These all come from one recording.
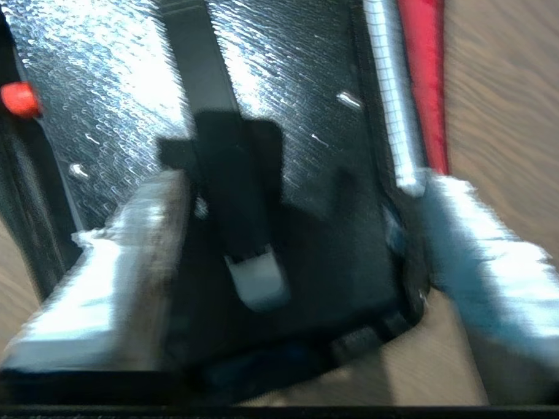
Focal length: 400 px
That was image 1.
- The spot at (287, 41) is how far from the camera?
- Roughly 0.198 meters
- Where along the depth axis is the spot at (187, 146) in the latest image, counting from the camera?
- Roughly 0.189 meters
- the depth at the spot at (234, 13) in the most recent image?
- Roughly 0.189 meters
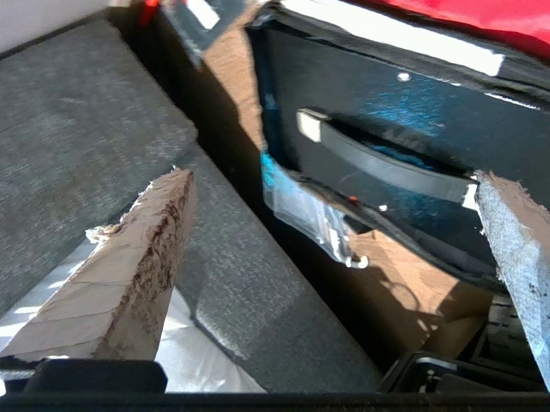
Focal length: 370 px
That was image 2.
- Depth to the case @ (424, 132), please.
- Roughly 0.275 meters
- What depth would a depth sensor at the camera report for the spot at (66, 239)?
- Roughly 0.547 meters
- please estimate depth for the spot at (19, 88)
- Roughly 0.536 meters
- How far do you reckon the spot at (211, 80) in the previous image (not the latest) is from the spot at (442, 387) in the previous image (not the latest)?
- Roughly 0.437 meters
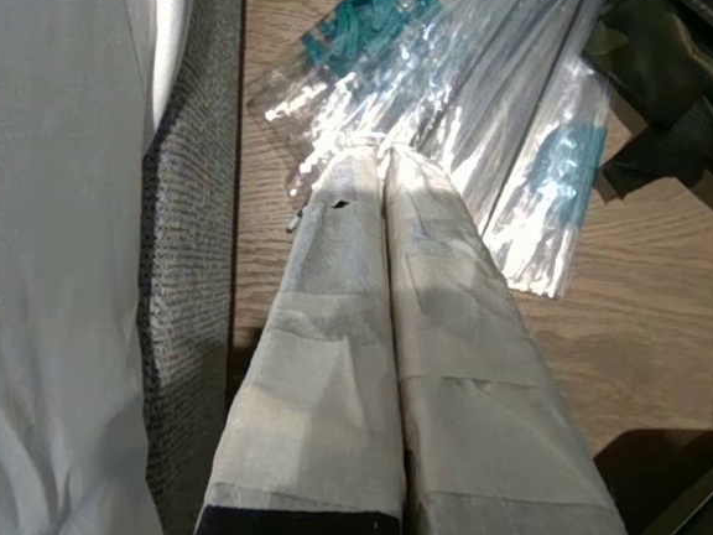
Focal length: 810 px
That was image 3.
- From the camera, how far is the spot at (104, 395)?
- Roughly 0.246 meters
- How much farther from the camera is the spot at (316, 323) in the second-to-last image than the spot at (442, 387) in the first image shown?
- 0.342 meters
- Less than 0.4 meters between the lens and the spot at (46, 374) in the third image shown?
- Yes
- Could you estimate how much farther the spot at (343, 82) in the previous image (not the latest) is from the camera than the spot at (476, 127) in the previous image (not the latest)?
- Roughly 0.056 meters
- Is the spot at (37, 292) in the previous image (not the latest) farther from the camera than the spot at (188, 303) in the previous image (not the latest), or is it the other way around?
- The spot at (188, 303) in the previous image (not the latest)
